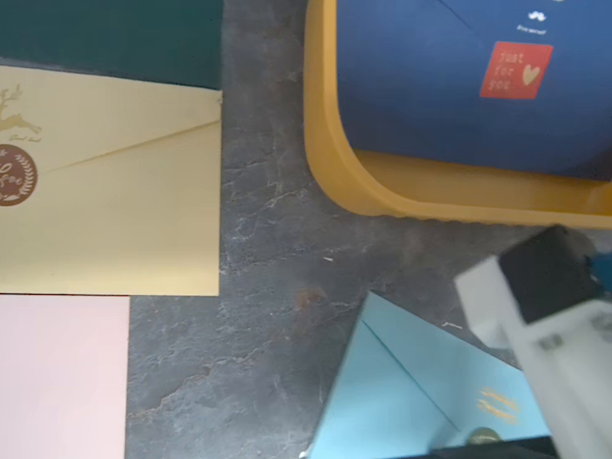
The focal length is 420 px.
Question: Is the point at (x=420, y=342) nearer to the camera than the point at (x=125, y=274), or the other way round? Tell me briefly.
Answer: The point at (x=125, y=274).

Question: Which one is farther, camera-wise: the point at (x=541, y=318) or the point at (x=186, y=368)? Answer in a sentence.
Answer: The point at (x=186, y=368) is more distant.

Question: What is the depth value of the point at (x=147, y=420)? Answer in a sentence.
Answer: Its depth is about 204 millimetres.

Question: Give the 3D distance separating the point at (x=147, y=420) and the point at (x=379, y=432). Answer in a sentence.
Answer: That's roughly 135 millimetres.

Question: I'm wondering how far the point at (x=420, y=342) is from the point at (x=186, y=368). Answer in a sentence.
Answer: My estimate is 143 millimetres.

